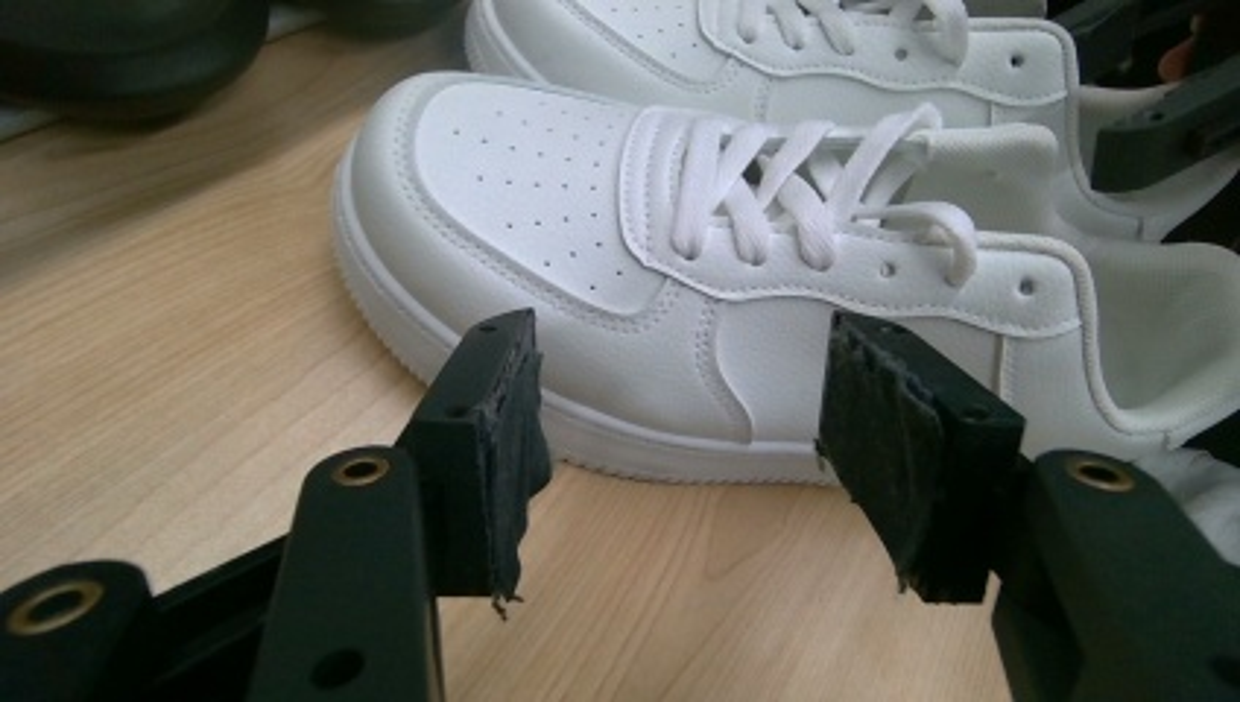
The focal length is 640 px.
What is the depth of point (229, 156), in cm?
20.1
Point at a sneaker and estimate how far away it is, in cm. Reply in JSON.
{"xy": [682, 226], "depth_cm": 15.7}
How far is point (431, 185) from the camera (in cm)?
15.5
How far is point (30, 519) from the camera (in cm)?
14.4
